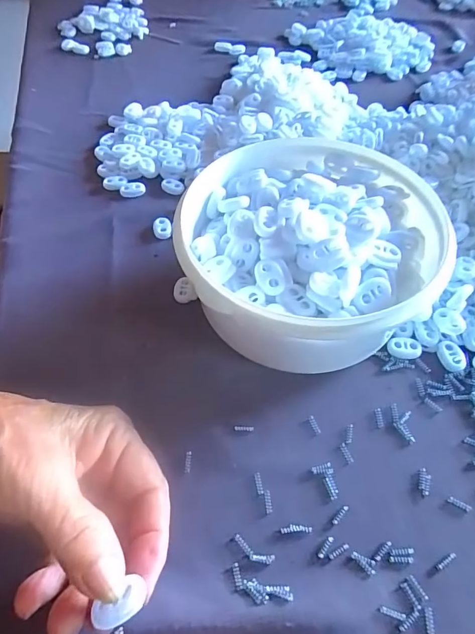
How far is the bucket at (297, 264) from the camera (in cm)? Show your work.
Endpoints: (174, 254), (456, 254)
Actual span ~ 18.9 cm
Span in pixels = 456 - 174 = 282 px
Focal length ~ 390 px
Depth = focal length * actual span / span in pixels = 390 * 18.9 / 282 = 26.1 cm
